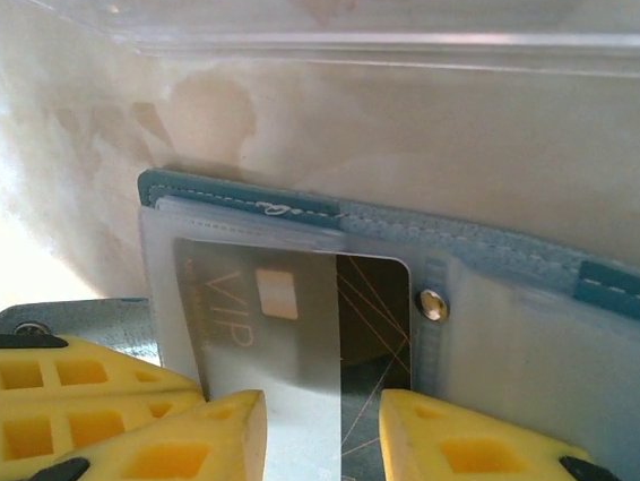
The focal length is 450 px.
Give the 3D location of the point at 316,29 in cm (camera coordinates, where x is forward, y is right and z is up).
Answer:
(7.8, -0.1, 3.7)

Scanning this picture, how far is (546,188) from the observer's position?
6.7 centimetres

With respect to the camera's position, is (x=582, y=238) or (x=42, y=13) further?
(x=42, y=13)

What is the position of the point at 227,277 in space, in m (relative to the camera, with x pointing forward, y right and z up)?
(0.100, -0.021, -0.008)

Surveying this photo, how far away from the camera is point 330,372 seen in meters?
0.10

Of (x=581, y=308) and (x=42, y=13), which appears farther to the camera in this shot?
(x=42, y=13)

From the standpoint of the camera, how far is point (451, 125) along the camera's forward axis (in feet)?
0.23

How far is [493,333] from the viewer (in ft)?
0.24

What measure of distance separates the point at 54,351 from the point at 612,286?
0.377 ft

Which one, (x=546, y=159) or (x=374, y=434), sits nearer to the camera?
(x=546, y=159)

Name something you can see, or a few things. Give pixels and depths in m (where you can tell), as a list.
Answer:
- pale card [244,307]: 0.100 m
- dark card [373,318]: 0.086 m
- clear plastic tray [413,45]
- round metal snap [430,303]: 0.079 m

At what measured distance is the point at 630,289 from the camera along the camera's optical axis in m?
0.06

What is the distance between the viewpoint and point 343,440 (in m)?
0.10

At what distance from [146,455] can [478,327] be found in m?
0.06

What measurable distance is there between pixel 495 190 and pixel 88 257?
0.13m

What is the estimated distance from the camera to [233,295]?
100mm

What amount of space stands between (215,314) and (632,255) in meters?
0.08

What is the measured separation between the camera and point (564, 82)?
0.199 feet
